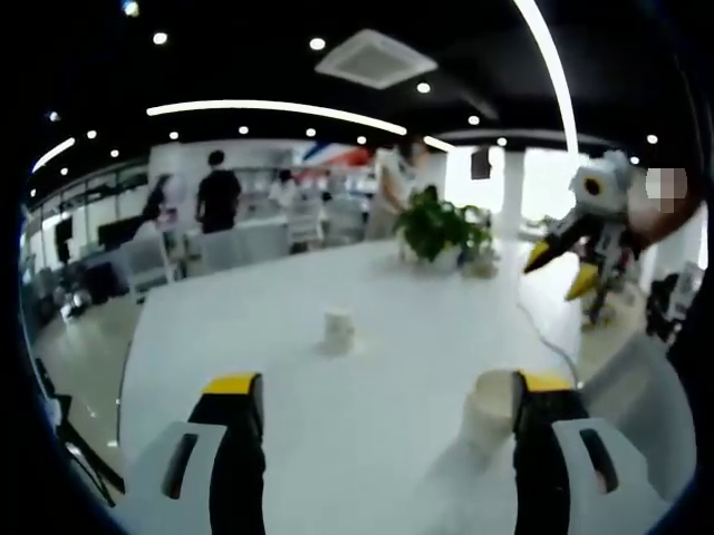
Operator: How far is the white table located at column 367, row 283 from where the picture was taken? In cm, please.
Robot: approximately 80.2 centimetres
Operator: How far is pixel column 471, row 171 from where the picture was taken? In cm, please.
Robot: approximately 224.7 centimetres
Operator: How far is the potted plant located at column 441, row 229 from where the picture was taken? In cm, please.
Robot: approximately 82.4 centimetres
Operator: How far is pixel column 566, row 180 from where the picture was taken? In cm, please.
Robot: approximately 355.5 centimetres
